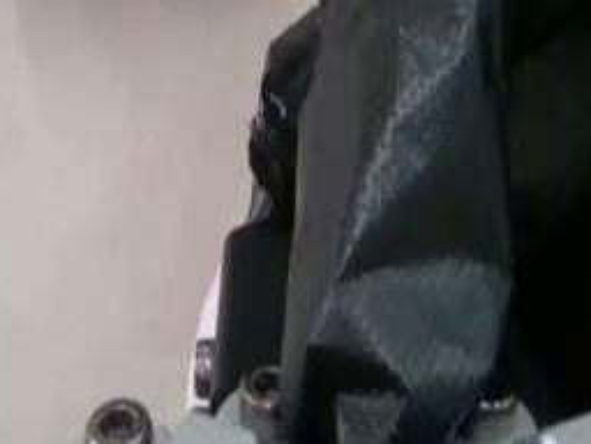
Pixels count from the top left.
Distance from camera: which is greater, pixel <24, 394> or pixel <335, 315>?
pixel <24, 394>
Checking: how far is pixel <54, 179> from my camera right now (millimetres)? No need to be exact.
469
Between pixel <54, 179> and pixel <227, 149>, how far is it (millimetres)? No need to be exact.
111
Depth reading at pixel <188, 116> (millimetres)? No need to be exact.
475
Report the depth value at pixel <33, 21>. (Unit: millimetres) No need to be exact.
436
